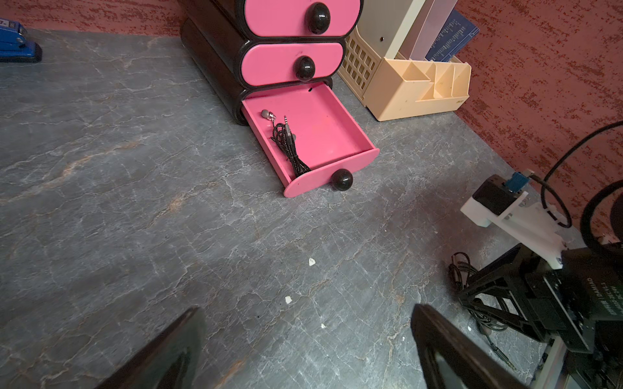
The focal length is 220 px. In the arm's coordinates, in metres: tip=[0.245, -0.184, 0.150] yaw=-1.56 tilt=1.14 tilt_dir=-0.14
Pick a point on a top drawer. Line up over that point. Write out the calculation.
Top drawer: at (267, 19)
Going straight down, the gripper lands at: (264, 344)
Error right in the image: about -0.049 m
Error up in the image: about 0.273 m
Image right, in the arm's axes = (cos(yaw), sin(yaw)) = (cos(-1.56), sin(-1.56)) = (0.011, -1.000)
Image up, in the arm's axes = (-sin(yaw), cos(yaw)) = (1.000, 0.011)
Move = error right * image right + error up * image up = -0.049 * (0.011, -1.000) + 0.273 * (1.000, 0.011) = (0.272, 0.052) m
New position = tip + move = (0.245, -0.184) + (0.272, 0.052) = (0.517, -0.132) m
Length of the move = sqrt(0.272^2 + 0.052^2) = 0.277 m
Lined up before the move (within 0.02 m)? 0.277 >= 0.02, so no
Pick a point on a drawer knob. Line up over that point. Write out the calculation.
Drawer knob: at (303, 65)
Going straight down, the gripper lands at: (264, 344)
Error right in the image: about 0.005 m
Error up in the image: about 0.295 m
Image right, in the arm's axes = (cos(yaw), sin(yaw)) = (cos(-1.56), sin(-1.56)) = (0.011, -1.000)
Image up, in the arm's axes = (-sin(yaw), cos(yaw)) = (1.000, 0.011)
Move = error right * image right + error up * image up = 0.005 * (0.011, -1.000) + 0.295 * (1.000, 0.011) = (0.295, -0.002) m
New position = tip + move = (0.245, -0.184) + (0.295, -0.002) = (0.540, -0.186) m
Length of the move = sqrt(0.295^2 + (-0.002)^2) = 0.295 m
Lined up before the move (within 0.02 m)? 0.295 >= 0.02, so no
